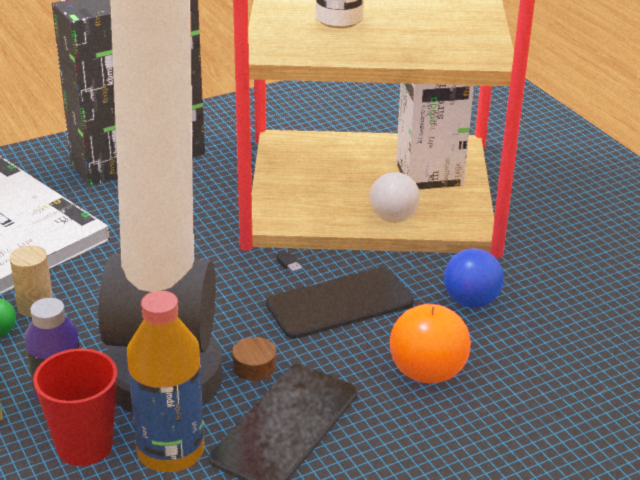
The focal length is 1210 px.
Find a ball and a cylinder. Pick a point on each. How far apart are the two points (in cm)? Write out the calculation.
Ball: pixel (473, 278), depth ~ 124.8 cm
Cylinder: pixel (30, 276), depth ~ 123.4 cm
Offset in the image plane ~ 45.5 cm
Depth offset = 124.8 - 123.4 = 1.4 cm
Straight-line distance = sqrt(offset in the image plane**2 + depth offset**2) = sqrt(45.5**2 + 1.4**2) = 45.5 cm
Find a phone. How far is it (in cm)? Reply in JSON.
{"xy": [338, 302], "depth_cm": 127.9}
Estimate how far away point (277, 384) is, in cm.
117.1
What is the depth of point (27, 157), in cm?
152.9
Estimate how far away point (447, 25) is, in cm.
132.9
